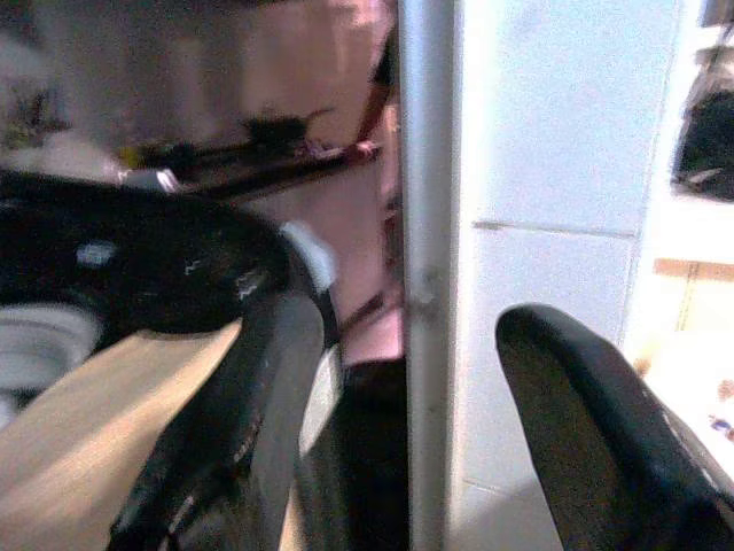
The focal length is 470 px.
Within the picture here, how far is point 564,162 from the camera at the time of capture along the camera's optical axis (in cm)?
34.1

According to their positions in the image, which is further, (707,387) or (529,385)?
(707,387)

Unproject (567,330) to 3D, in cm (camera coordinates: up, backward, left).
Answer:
(-1.0, -8.3, -3.5)

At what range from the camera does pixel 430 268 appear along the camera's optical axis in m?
0.415

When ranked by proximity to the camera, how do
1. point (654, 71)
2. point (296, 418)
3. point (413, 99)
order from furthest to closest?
point (413, 99)
point (654, 71)
point (296, 418)

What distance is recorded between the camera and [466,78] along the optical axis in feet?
1.109

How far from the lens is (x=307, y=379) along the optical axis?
3.71 inches

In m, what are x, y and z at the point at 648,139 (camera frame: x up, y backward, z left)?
(0.091, -0.313, -0.187)

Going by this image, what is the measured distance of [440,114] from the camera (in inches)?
14.39

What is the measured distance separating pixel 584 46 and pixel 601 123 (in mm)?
52

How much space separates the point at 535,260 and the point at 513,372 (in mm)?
301

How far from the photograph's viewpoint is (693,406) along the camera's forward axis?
38.0cm

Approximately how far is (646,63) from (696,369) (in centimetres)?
27.9

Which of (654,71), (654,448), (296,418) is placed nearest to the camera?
(654,448)

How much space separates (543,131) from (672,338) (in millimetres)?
258

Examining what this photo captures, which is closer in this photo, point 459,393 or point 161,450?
point 161,450

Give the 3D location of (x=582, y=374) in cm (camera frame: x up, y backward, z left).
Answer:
(-1.5, -7.1, -3.2)

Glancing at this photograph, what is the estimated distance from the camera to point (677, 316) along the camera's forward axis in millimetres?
472

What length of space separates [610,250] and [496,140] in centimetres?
12.0

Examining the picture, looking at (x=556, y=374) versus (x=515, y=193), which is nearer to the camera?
(x=556, y=374)

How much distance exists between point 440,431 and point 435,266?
0.185 metres

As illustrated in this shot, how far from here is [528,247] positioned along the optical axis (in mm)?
379

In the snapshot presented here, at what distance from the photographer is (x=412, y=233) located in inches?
16.28
